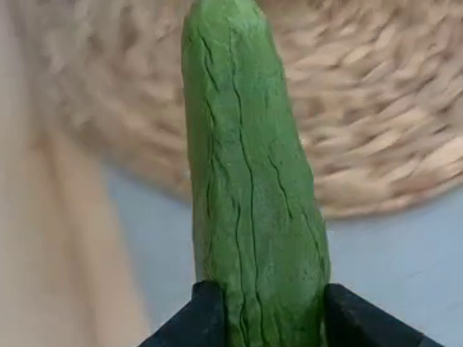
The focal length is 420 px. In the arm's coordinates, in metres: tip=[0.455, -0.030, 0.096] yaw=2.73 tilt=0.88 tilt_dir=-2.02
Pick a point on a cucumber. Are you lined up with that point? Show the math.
Cucumber: pixel (260, 240)
Going straight down, the gripper lands at: (279, 298)
Error right in the image ~ -0.006 m
Error up in the image ~ 0.011 m
Image right, in the arm's axes = (cos(yaw), sin(yaw)) = (cos(2.73), sin(2.73)) = (-0.916, 0.400)
Image up, in the arm's axes = (-sin(yaw), cos(yaw)) = (-0.400, -0.916)
Move = error right * image right + error up * image up = -0.006 * (-0.916, 0.400) + 0.011 * (-0.400, -0.916) = (0.001, -0.012) m
New position = tip + move = (0.455, -0.030) + (0.001, -0.012) = (0.456, -0.042) m
Distance to move = sqrt(0.001**2 + (-0.012)**2) = 0.012 m
Lined up (within 0.02 m)? 0.012 < 0.02, so yes
